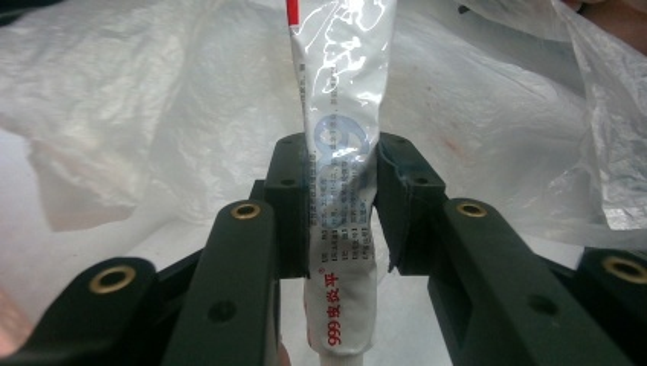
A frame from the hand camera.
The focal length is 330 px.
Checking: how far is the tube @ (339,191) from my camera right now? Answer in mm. Around 92 mm.
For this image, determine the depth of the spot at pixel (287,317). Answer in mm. About 188 mm from the camera.
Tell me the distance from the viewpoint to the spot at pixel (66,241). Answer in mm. 199 mm from the camera.
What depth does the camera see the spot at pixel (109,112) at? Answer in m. Close to 0.266 m.
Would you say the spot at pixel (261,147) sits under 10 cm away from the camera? No
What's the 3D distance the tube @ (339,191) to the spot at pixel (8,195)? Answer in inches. It's about 9.4 in.
